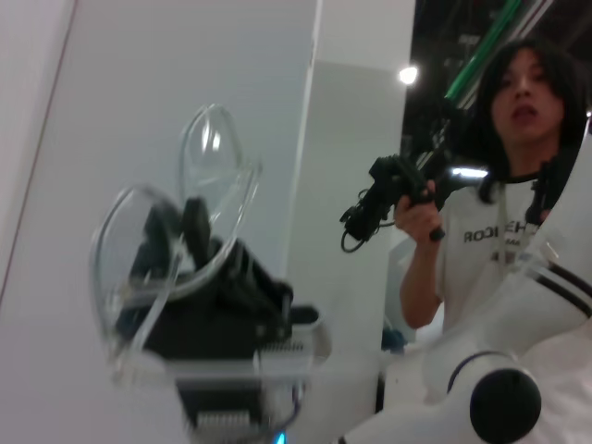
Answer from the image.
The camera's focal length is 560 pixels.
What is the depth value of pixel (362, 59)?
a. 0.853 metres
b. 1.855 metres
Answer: b. 1.855 metres
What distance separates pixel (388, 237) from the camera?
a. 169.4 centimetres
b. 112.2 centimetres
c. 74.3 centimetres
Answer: a. 169.4 centimetres
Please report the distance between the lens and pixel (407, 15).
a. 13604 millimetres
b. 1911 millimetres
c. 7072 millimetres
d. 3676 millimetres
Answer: b. 1911 millimetres
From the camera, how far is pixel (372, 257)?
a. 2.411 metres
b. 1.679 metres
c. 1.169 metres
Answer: b. 1.679 metres
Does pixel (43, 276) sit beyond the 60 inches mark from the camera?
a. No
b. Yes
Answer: a. No
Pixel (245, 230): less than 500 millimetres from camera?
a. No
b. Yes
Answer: a. No
